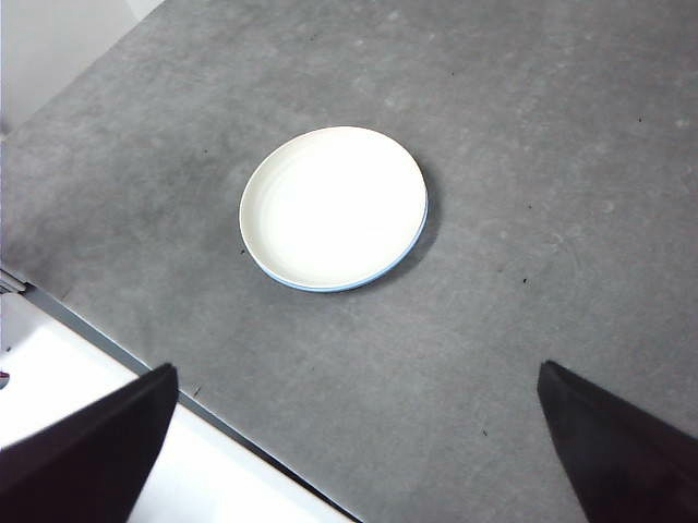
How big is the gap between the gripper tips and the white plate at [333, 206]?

43.4 cm

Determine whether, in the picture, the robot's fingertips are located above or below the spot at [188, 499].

above

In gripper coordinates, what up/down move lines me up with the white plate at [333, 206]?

down by 7.0 cm

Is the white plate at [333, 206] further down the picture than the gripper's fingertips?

no

